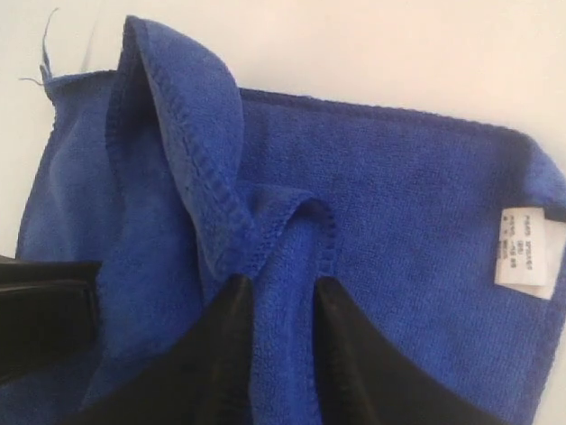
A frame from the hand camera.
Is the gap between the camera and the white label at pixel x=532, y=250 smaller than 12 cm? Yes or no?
no
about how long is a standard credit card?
about 8.6 cm
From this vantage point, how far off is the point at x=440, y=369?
16.0 cm
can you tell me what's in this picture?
a rumpled blue cloth with stitched edges and a small white tag lies on a pale surface, with dark gripper parts in the foreground.
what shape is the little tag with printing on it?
roughly rectangular
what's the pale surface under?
the blue cloth
